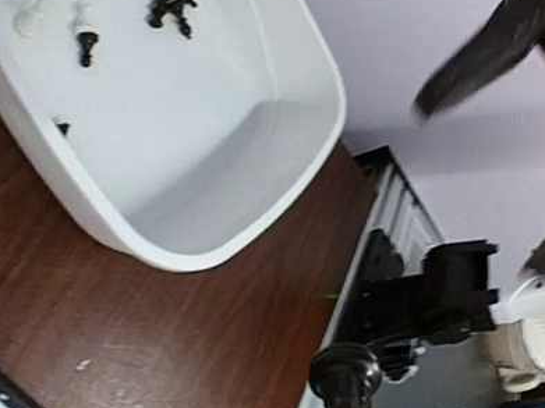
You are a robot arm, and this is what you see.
closer one (pixel (481, 375), pixel (206, 216))	Pixel (206, 216)
closer one (pixel (91, 212), pixel (528, 191))	Pixel (91, 212)
closer one (pixel (137, 95), pixel (452, 160))	Pixel (137, 95)
pixel (324, 295) distance to camera	45 cm
line length pixel (452, 160) to pixel (206, 216)	38 cm
